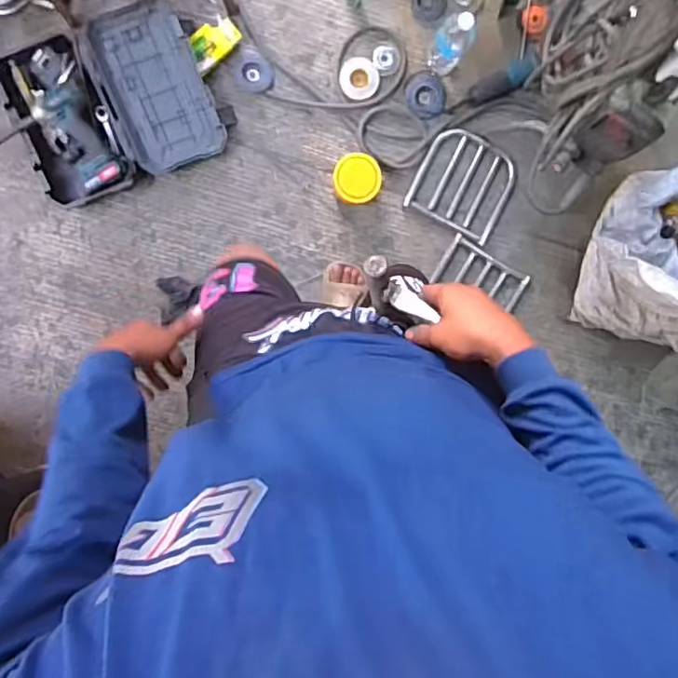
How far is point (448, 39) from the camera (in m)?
1.360
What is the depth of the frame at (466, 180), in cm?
153.7
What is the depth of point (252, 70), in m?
1.480
